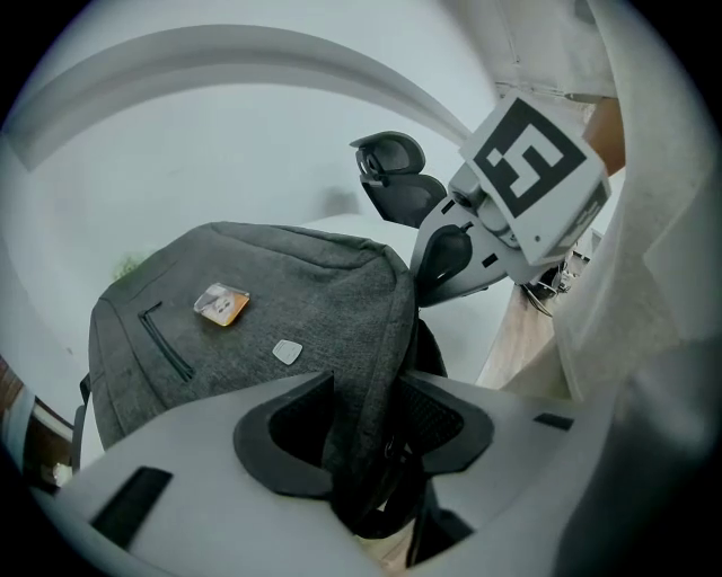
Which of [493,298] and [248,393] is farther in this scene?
[493,298]

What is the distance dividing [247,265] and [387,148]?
1.804 feet

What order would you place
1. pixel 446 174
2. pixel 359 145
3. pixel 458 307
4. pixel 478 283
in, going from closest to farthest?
pixel 478 283, pixel 458 307, pixel 359 145, pixel 446 174

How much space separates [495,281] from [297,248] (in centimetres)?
21.4

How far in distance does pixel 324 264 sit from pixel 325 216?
72.2 centimetres

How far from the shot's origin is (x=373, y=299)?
149 mm

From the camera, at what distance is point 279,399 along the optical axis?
2.66 inches

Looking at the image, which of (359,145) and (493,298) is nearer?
(493,298)

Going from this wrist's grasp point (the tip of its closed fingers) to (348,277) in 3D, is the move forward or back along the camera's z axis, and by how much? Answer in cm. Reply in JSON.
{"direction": "forward", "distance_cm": 6.0}

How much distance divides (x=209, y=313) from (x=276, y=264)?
95mm

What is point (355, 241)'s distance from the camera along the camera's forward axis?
191mm

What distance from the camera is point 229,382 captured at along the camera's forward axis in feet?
0.335

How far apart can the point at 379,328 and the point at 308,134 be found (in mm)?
849

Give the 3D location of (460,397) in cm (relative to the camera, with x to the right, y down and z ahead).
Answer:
(4.7, 5.3, 6.7)

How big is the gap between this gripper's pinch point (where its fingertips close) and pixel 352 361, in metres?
0.016

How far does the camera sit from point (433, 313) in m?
0.193

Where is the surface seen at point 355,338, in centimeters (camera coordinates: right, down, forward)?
(-0.5, 3.9, 12.7)

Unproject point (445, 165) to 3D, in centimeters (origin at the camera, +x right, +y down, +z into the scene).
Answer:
(78.7, -118.0, 132.1)

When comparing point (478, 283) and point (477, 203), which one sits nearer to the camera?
point (477, 203)

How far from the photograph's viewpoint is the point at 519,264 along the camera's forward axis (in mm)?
94

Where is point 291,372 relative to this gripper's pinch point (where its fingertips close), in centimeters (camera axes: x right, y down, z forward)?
(-6.3, 1.3, 1.0)

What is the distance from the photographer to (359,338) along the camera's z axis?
0.126 meters

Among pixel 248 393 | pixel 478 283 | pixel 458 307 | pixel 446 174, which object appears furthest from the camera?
pixel 446 174

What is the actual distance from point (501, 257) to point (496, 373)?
1054 millimetres

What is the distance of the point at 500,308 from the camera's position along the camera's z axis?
7.64 inches

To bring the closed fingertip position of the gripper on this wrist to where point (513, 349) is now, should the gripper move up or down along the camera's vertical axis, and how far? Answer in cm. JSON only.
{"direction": "down", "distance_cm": 35.6}

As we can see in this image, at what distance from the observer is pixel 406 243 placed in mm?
368
